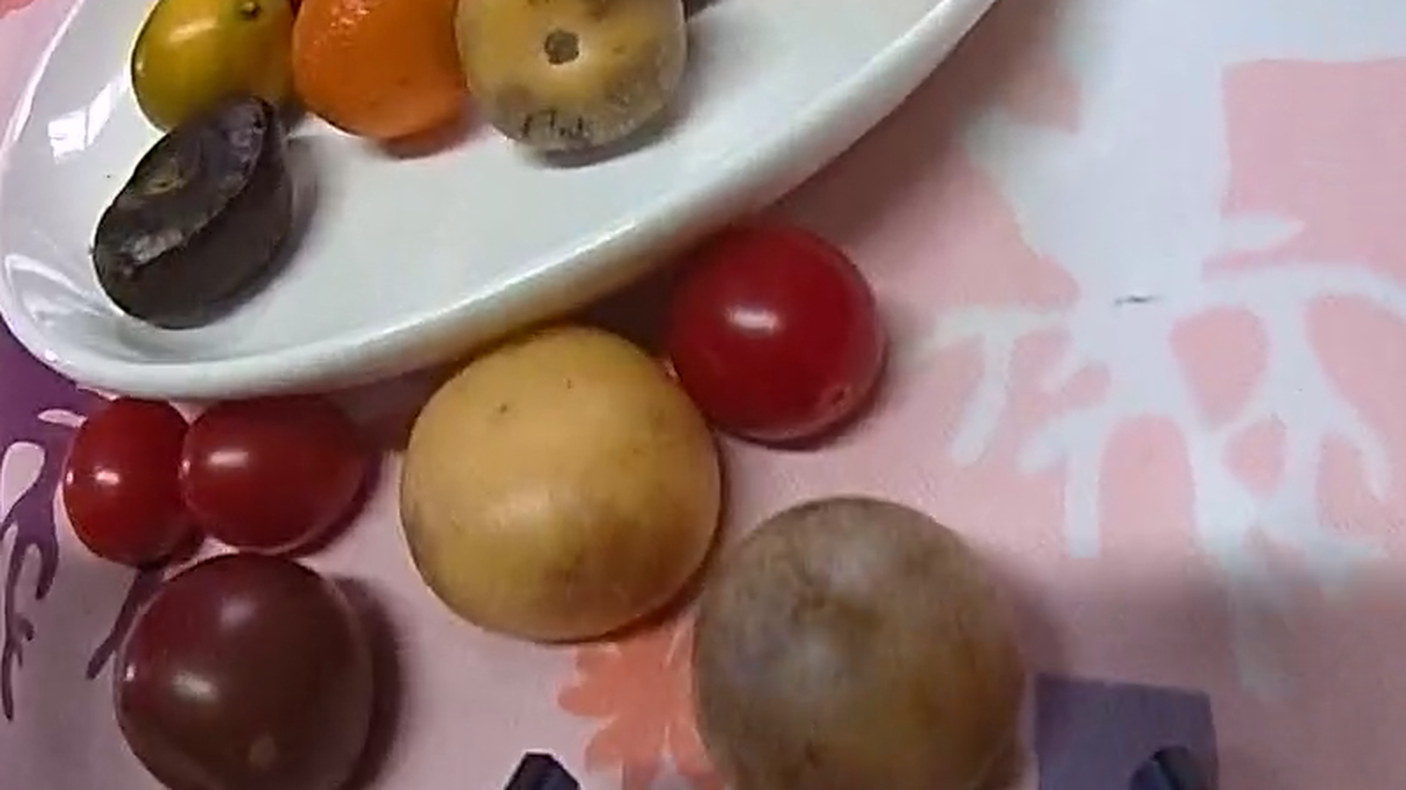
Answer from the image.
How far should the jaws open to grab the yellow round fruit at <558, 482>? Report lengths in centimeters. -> ~4.4 cm
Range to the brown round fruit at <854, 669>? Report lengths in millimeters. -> ~115 mm
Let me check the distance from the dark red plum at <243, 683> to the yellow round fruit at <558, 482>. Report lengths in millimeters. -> ~53 mm
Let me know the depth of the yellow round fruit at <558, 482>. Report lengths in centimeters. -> ~13.3 cm
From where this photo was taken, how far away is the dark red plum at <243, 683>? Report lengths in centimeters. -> ~12.9 cm
